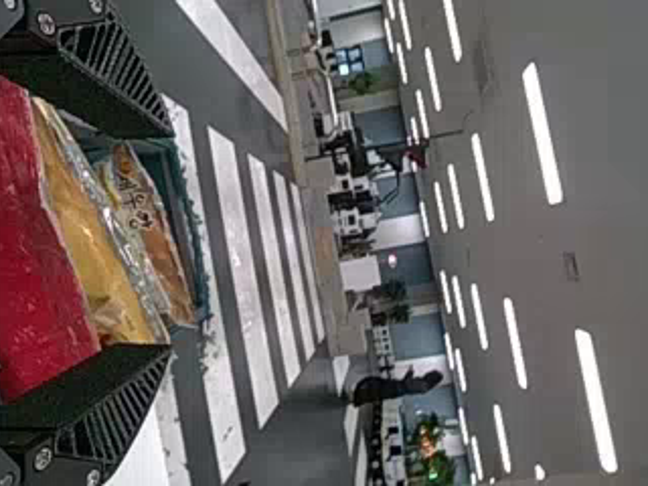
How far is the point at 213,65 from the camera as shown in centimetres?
362.1

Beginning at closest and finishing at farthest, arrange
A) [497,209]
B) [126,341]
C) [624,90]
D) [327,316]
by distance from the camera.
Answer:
[126,341] < [624,90] < [497,209] < [327,316]

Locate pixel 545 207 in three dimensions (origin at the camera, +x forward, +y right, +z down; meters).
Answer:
(4.223, 2.142, -0.344)

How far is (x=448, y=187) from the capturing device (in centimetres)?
914.5

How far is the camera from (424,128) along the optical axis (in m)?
10.317

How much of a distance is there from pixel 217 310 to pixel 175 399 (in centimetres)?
75.6

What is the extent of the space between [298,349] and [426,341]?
9.855m

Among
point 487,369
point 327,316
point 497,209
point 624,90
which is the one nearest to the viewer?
point 624,90

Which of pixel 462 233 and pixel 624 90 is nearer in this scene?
pixel 624 90

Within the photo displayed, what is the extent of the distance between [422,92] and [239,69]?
652.5 centimetres

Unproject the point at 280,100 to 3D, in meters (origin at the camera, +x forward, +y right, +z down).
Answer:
(6.337, -0.628, -2.070)

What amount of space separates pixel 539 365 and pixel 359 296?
4.942m

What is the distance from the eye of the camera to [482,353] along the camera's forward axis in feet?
28.013

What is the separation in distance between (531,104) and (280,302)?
2.984m

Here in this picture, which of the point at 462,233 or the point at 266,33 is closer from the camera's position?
the point at 266,33

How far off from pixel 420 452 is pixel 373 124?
911.9cm

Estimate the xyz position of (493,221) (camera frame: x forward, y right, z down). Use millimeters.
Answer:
(6254, 2412, -306)

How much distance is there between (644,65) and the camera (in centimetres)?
245.2

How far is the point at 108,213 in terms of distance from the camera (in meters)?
0.274

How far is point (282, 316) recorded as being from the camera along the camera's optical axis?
4.319 metres

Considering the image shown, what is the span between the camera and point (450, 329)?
12.741 meters

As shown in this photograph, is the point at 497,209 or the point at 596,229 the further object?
the point at 497,209

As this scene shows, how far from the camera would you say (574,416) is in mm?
4392
